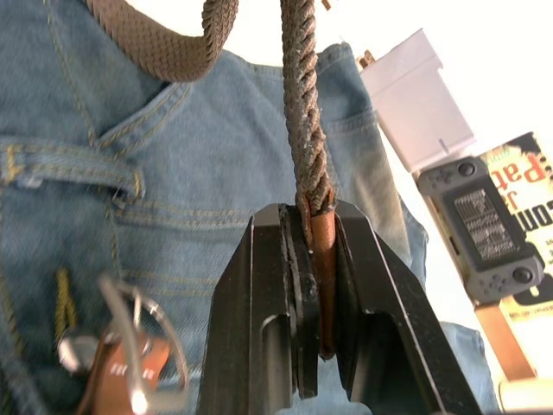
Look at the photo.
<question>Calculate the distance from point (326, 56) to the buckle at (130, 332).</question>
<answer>29.3 centimetres</answer>
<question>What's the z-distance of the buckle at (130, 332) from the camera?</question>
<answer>11.2 centimetres</answer>
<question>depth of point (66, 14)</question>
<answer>16.3 centimetres</answer>
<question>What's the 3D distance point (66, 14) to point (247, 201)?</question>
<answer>13.8 centimetres</answer>
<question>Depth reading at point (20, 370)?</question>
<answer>10.4 centimetres</answer>
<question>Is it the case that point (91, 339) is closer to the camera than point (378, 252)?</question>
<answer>no</answer>
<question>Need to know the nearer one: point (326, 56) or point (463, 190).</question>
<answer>point (326, 56)</answer>
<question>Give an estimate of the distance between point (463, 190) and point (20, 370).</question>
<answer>56.9 centimetres</answer>
